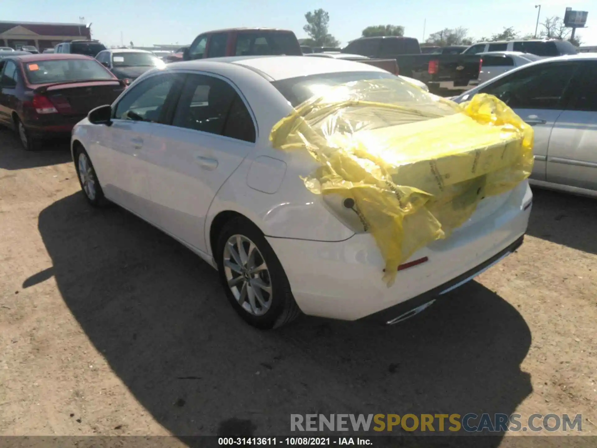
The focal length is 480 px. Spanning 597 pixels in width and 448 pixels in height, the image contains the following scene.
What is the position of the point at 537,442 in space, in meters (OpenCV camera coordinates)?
(1.16, 1.06, 2.34)

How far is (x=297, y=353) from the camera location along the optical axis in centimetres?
303

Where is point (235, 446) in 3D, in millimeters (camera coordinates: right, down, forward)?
(-311, 1105, 2404)

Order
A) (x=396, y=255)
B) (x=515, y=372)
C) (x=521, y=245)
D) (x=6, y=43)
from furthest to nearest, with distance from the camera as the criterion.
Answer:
1. (x=6, y=43)
2. (x=521, y=245)
3. (x=515, y=372)
4. (x=396, y=255)

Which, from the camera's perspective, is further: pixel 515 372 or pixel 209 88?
pixel 209 88

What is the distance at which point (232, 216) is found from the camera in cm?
311

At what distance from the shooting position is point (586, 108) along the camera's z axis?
187 inches

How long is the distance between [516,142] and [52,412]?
3.07 metres

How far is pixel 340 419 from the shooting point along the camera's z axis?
2525 mm

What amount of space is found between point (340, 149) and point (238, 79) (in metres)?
1.12

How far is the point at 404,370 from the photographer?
9.34 feet

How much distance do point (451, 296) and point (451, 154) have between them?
143cm

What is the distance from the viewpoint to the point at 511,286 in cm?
368

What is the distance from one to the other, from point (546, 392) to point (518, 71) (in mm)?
4047

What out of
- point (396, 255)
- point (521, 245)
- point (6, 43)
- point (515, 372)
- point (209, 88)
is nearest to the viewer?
point (396, 255)

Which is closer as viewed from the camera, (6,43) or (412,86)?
(412,86)

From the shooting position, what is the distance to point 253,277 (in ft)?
10.2

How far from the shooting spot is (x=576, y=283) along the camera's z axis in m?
3.69

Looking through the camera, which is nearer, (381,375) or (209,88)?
(381,375)

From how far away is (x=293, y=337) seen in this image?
3.18m

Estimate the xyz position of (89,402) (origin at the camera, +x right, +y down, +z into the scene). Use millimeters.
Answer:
(-1171, 998, 2715)

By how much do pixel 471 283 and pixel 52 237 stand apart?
13.3ft

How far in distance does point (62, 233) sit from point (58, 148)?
4.74 metres
